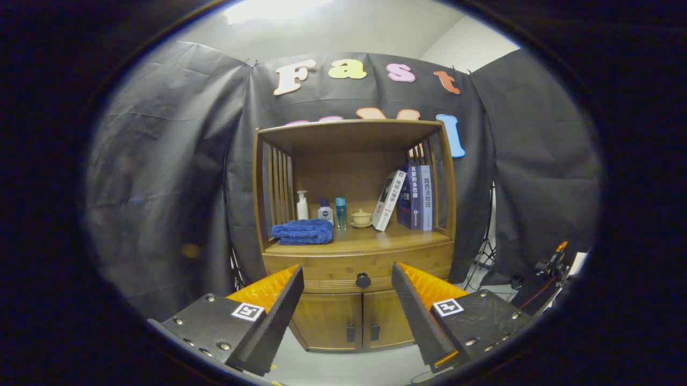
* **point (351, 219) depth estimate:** 78.7 cm.
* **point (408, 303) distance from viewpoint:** 9.2 cm.
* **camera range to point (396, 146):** 68.6 cm.
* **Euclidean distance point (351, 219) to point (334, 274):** 38.7 cm.
